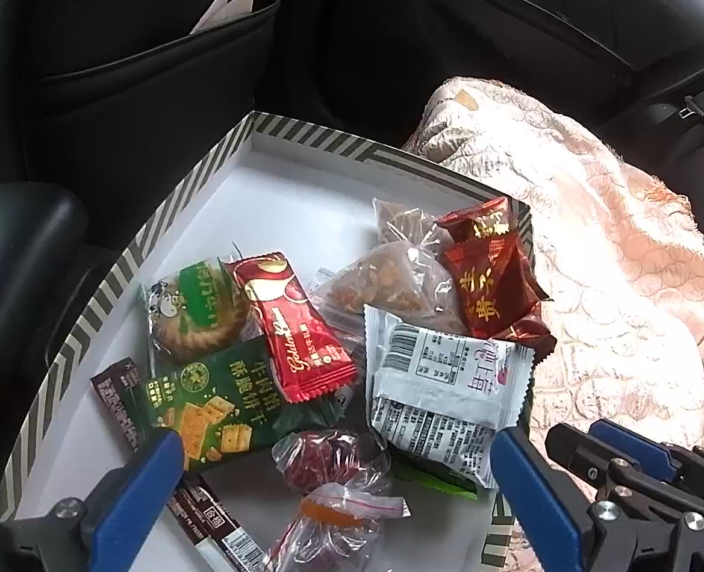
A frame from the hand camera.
Input: Camera-to-pixel (162, 394) range in cm? Round it. Spell it out.
Output: Fifteen centimetres.
Input: Tell me how far it is between pixel (356, 118) and pixel (176, 553). (Unit: cm) Round it. Spell it out.
Output: Seventy-seven centimetres.
Input: the depth at pixel (176, 553) in cm? Round it. Spell it out.
Output: Twelve centimetres.
Input: Taking depth into account, what's the distance between pixel (162, 394) and pixel (526, 214) in cm? Round it. Spell it out.
Output: Twenty-six centimetres.
Input: Determine whether pixel (536, 72) is positioned at a distance of less than 100 centimetres from the camera. Reply YES or NO.
Output: YES.
